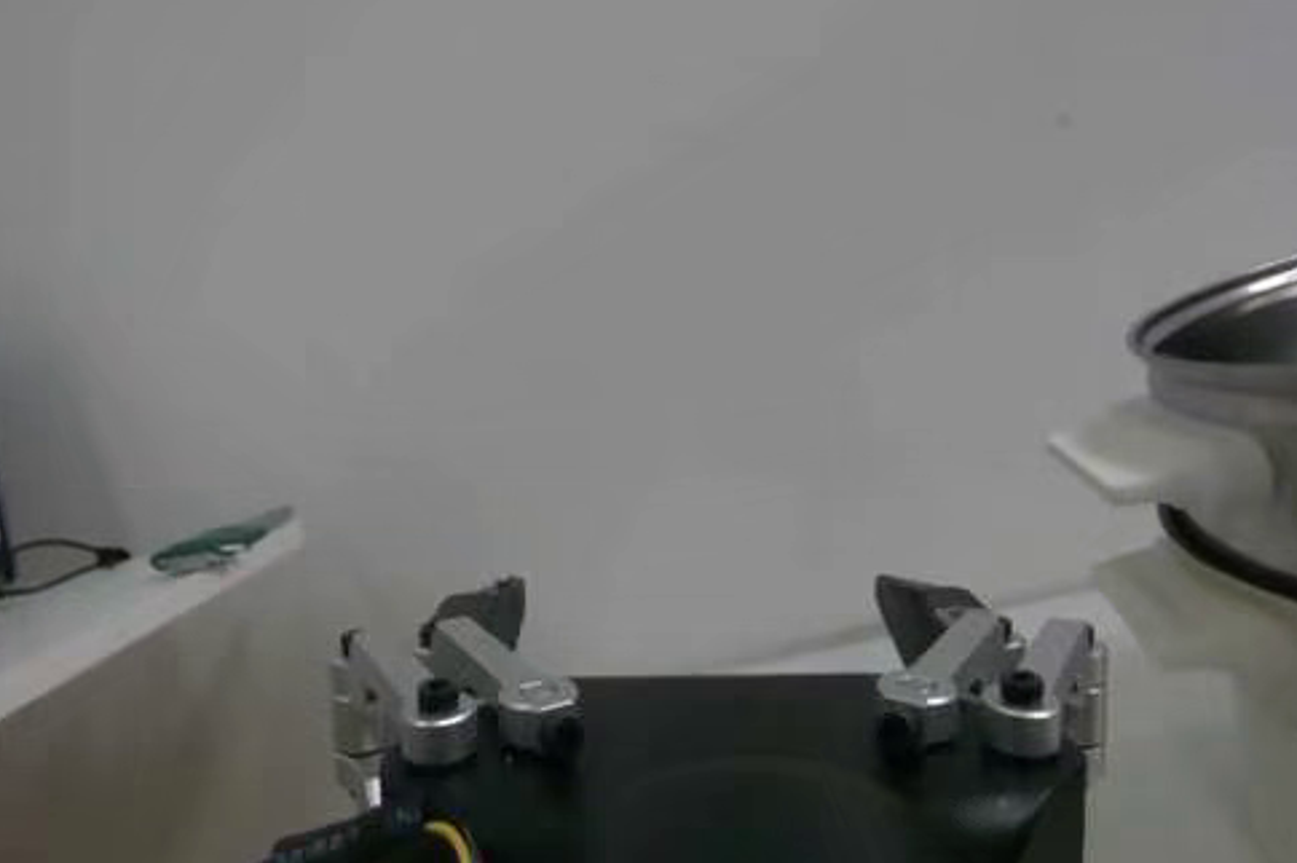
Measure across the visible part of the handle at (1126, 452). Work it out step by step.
True size ~ 7.7 cm
Endpoints: (1048, 447), (1267, 462)
Apparent size = sqrt((1267 - 1048)**2 + (462 - 447)**2) = 220 px
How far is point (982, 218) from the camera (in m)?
0.61
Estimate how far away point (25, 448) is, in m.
0.76
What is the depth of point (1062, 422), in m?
0.62
